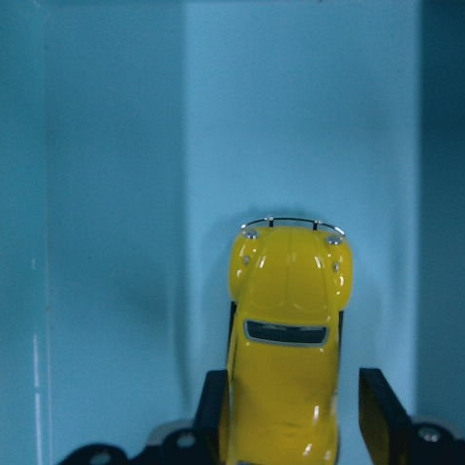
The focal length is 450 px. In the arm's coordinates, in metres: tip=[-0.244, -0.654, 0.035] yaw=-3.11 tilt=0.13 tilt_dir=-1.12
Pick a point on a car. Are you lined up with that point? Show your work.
Car: pixel (287, 329)
Spot straight below the gripper: (293, 397)
Gap right in the picture ~ -0.002 m
Gap up in the picture ~ 0.026 m
Picture right, in the arm's axes = (cos(yaw), sin(yaw)) = (cos(-3.11), sin(-3.11)) = (-1.000, -0.032)
Picture up, in the arm's axes = (-sin(yaw), cos(yaw)) = (0.032, -1.000)
Move = gap right * picture right + gap up * picture up = -0.002 * (-1.000, -0.032) + 0.026 * (0.032, -1.000) = (0.003, -0.026) m
Target = tip + move = (-0.244, -0.654) + (0.003, -0.026) = (-0.241, -0.680) m
Length of the move = sqrt(0.003**2 + (-0.026)**2) = 0.026 m
Lined up (within 0.02 m)? 0.026 >= 0.02, so no
